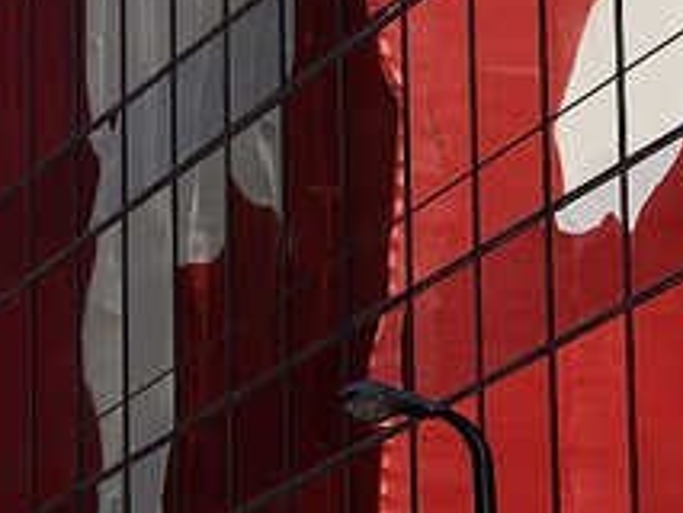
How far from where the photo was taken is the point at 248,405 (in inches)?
1792

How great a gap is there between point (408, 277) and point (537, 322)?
3.28 m

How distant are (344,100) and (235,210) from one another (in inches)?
123

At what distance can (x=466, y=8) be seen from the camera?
40623mm

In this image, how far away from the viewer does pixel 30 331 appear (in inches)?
2049

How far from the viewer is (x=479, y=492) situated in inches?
1119

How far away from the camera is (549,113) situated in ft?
126

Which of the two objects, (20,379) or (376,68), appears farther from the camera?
(20,379)

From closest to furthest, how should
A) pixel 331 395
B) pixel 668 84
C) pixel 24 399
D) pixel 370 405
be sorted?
pixel 370 405 < pixel 668 84 < pixel 331 395 < pixel 24 399

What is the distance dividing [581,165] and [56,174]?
15.0 meters

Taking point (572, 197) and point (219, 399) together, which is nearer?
point (572, 197)

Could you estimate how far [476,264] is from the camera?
1572 inches

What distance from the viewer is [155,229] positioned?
159 feet

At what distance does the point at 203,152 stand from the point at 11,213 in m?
6.72

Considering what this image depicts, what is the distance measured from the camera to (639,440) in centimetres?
3630

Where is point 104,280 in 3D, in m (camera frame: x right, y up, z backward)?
(-2.94, -0.30, -49.82)

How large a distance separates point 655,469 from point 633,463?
1.53ft

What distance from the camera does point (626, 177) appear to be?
121 ft

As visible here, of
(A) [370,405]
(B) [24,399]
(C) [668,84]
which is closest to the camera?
(A) [370,405]

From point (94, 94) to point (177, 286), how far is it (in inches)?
162

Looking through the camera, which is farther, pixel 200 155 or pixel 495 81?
pixel 200 155

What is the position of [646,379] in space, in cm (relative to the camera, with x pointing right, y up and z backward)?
(274, -111, -3633)

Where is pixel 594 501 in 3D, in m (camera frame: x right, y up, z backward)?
(2.32, -2.25, -36.96)
